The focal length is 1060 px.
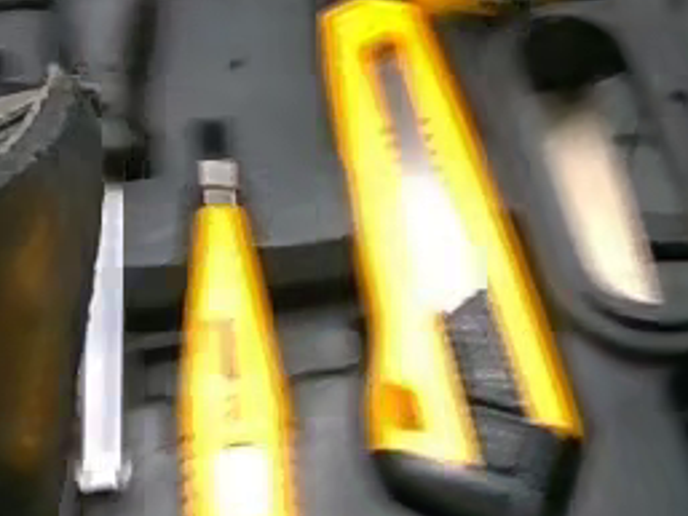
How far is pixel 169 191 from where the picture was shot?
234 millimetres

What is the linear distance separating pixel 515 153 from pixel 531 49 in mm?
37

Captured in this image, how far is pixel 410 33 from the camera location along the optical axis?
0.248 meters

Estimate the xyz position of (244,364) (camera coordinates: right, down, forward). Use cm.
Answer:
(-1.9, 2.0, 20.7)

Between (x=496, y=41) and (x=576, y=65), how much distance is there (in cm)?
2.5

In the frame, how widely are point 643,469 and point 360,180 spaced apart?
0.270ft

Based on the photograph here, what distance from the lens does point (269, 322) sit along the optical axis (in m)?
0.221

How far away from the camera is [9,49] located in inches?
10.42

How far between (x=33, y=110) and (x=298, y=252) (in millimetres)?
133

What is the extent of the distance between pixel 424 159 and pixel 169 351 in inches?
2.64

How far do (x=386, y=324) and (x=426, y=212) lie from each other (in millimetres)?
27

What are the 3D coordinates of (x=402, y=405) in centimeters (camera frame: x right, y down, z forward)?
(1.1, 2.7, 19.9)

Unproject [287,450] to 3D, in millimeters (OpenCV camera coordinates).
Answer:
(-10, 36, 202)

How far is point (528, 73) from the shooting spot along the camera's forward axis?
0.252 m

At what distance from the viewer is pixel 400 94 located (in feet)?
0.787

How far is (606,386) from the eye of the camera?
206 mm

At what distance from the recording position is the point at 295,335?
22.0 cm

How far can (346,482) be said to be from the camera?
198mm
